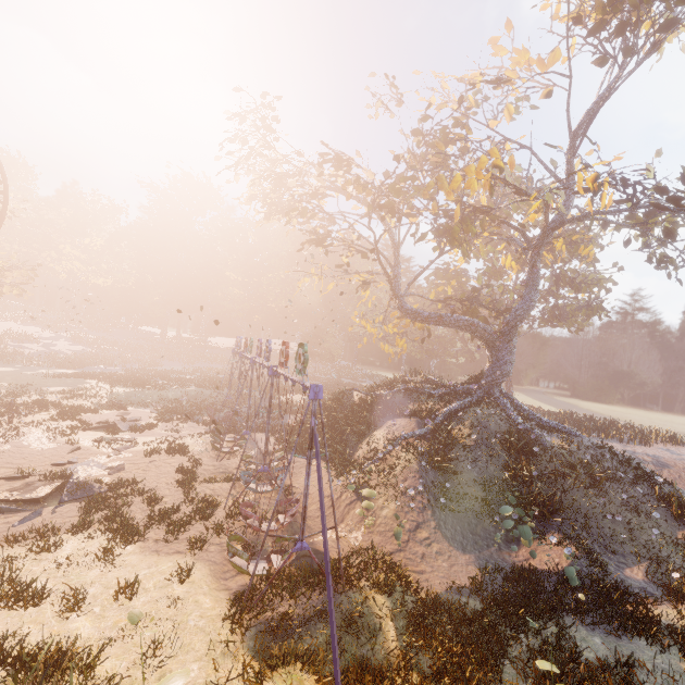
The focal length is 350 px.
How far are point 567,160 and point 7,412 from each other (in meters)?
40.9

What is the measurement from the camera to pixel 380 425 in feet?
71.6

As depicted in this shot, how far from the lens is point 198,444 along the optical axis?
23.7m

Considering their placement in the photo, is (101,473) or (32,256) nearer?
(101,473)

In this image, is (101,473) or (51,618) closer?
(51,618)

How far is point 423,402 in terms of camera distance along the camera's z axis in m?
23.1

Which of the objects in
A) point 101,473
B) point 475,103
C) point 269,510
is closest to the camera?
point 269,510

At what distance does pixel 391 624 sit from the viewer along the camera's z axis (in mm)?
9547

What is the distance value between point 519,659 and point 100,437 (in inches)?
929

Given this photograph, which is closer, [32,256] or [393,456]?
[393,456]

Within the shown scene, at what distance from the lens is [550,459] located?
54.9 ft

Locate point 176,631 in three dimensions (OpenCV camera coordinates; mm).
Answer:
(-4042, 7049, 8510)

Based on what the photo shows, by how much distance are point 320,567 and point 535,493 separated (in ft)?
34.1

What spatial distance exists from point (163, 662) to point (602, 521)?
1618cm

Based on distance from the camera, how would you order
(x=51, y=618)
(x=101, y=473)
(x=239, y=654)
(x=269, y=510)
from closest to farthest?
(x=239, y=654) < (x=51, y=618) < (x=269, y=510) < (x=101, y=473)

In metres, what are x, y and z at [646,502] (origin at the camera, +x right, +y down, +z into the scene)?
(13.12, 6.91, 14.89)

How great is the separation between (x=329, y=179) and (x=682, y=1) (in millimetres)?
21320

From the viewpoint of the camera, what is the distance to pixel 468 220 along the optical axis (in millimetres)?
19421

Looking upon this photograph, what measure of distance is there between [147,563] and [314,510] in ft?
24.1

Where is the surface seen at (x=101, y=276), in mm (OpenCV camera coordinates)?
(-46994, -12879, 68382)

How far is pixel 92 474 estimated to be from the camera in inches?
667

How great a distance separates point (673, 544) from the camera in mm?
13261

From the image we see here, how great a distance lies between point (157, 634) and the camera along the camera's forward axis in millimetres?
8373
